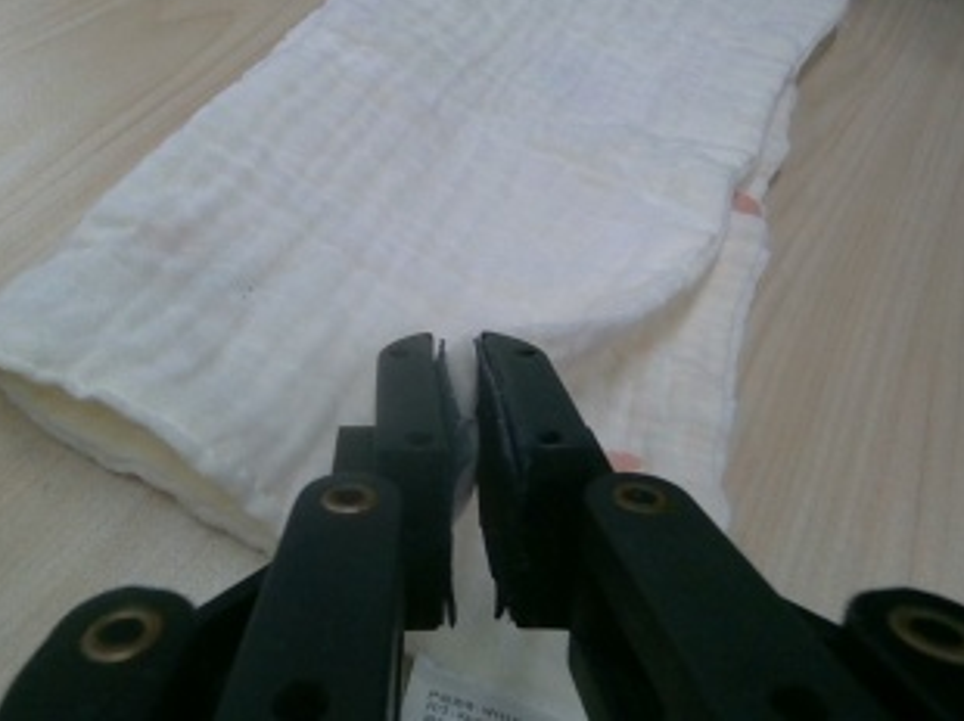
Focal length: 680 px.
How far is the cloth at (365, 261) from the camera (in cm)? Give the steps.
Physical size ≈ 17.3 cm
Edges: (45, 261), (763, 261)
Apparent size = 763 − 45 = 718 px
Distance = focal length × physical size / apparent size = 680 × 17.3 / 718 = 16.4 cm
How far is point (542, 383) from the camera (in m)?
0.09
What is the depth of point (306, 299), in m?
0.14
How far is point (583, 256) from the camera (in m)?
0.17
